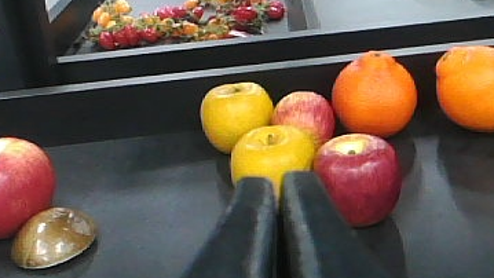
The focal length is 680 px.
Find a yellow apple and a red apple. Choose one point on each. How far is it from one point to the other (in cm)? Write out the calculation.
Yellow apple: pixel (271, 150), depth: about 62.9 cm
Red apple: pixel (359, 176), depth: about 58.6 cm
Gap in the image plane: about 7.8 cm
Depth gap = 62.9 - 58.6 = 4.3 cm
Distance = sqrt(gap in the image plane^2 + depth gap^2) = sqrt(7.8^2 + 4.3^2) = 8.9 cm
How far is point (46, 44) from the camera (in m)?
0.87
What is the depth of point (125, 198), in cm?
70.2
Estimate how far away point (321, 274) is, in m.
0.08
